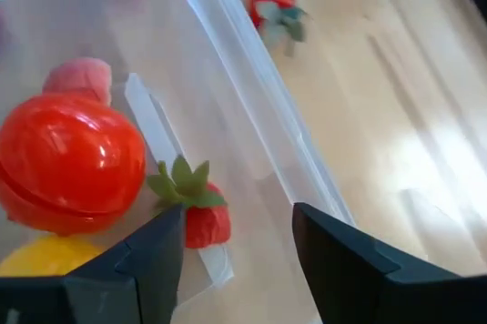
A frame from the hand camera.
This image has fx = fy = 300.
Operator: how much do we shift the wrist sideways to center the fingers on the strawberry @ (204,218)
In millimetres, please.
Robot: 16 mm left
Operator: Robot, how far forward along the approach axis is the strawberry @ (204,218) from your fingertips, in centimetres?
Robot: about 2.8 cm
